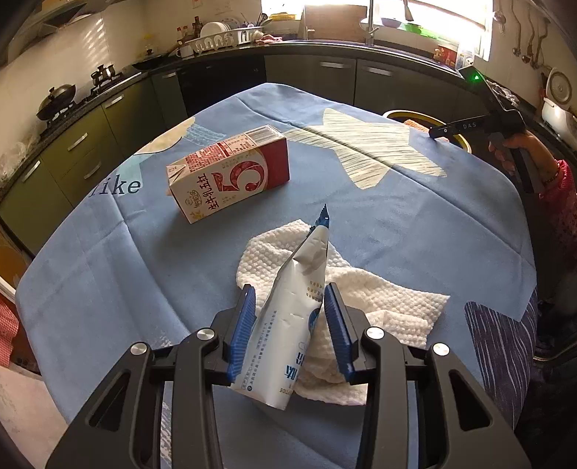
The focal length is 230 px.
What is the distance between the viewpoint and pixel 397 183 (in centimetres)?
23.0

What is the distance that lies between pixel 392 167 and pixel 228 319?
24.9 centimetres

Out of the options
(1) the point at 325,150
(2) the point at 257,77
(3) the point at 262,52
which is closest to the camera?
(1) the point at 325,150

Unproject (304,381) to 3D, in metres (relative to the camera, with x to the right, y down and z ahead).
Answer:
(0.010, 0.086, 0.113)

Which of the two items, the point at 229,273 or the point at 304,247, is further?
the point at 229,273

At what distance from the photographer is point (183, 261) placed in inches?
7.08

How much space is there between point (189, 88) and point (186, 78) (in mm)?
65

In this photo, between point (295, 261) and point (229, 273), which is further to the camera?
point (229, 273)

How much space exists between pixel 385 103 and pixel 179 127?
2.565ft

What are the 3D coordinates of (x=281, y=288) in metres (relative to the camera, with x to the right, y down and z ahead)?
(-0.004, 0.028, 0.115)

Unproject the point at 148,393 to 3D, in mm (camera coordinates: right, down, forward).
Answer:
(-45, 51, 49)

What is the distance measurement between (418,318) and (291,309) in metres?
0.09

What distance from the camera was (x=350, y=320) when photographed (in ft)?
0.28

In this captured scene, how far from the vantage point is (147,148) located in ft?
0.91

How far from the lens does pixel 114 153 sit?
104.0 cm

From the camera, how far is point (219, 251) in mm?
185

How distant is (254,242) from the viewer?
0.18m

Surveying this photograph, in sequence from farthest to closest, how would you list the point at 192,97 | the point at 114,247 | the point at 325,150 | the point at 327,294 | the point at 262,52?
the point at 192,97 → the point at 262,52 → the point at 325,150 → the point at 114,247 → the point at 327,294

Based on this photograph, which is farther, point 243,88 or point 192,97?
point 192,97

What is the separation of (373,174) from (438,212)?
0.09 m

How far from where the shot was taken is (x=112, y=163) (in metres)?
1.05

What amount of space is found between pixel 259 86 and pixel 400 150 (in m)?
0.32

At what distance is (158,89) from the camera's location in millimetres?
1087
